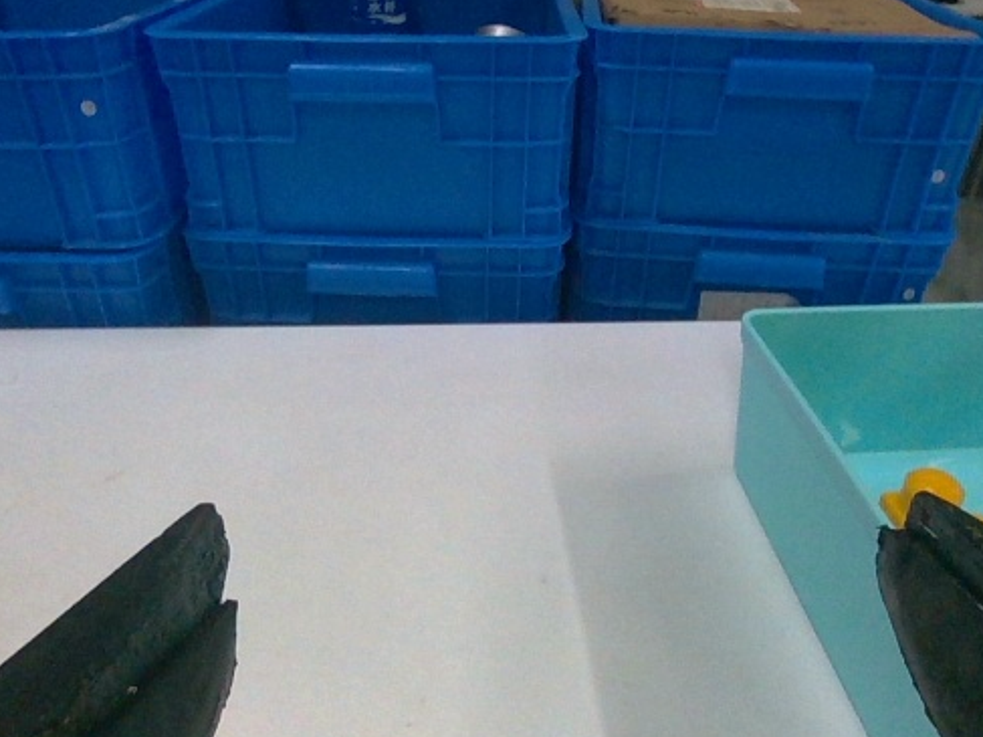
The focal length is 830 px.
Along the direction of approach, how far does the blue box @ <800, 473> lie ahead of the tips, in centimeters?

22.7 cm

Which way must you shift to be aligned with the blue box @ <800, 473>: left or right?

right

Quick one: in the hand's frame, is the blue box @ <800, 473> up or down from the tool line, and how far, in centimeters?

down: 18.3 cm

